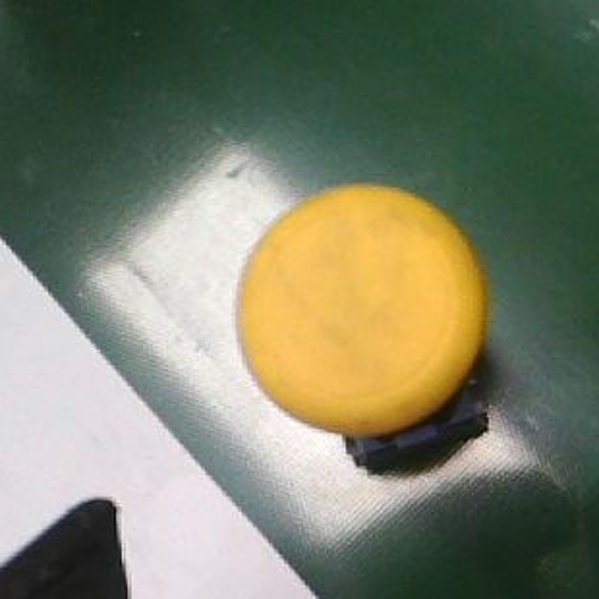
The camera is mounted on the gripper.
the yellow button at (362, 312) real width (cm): 4.0
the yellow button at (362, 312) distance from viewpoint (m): 0.148
